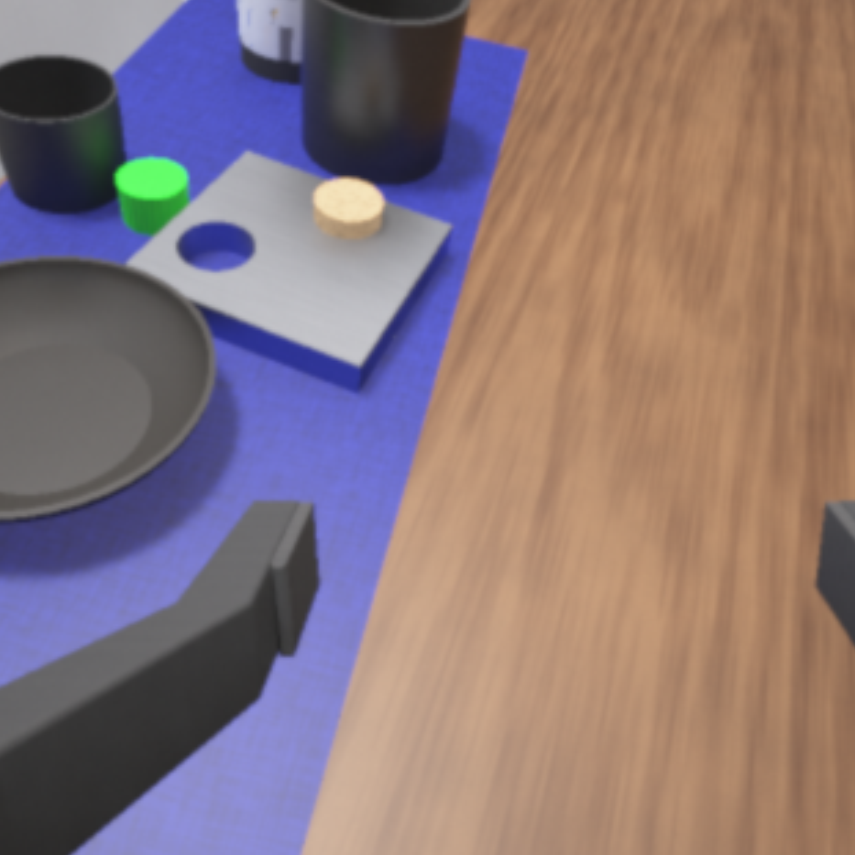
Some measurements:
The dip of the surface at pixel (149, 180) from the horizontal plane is 0°.
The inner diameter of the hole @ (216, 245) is 3.4 centimetres.
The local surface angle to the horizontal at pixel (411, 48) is 89°.
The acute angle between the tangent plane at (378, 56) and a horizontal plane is 89°.
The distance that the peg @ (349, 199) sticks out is 1.1 centimetres.
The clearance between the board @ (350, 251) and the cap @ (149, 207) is 0.5 centimetres.
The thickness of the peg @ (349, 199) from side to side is 3.2 centimetres.
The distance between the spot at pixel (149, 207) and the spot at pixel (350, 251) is 9.3 centimetres.
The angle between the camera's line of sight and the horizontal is 51°.
